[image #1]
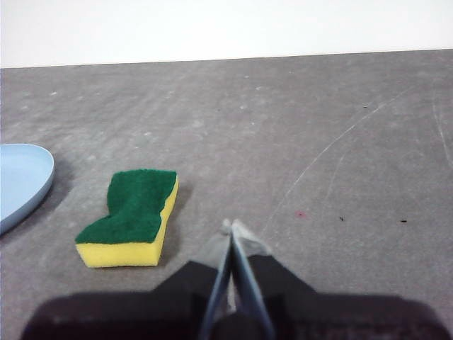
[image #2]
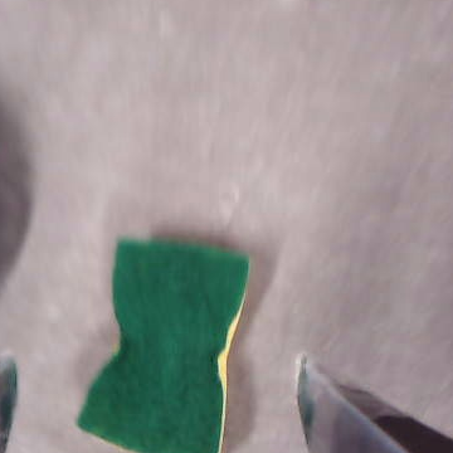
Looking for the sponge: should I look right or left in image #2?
Left
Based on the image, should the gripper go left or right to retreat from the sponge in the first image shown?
Right
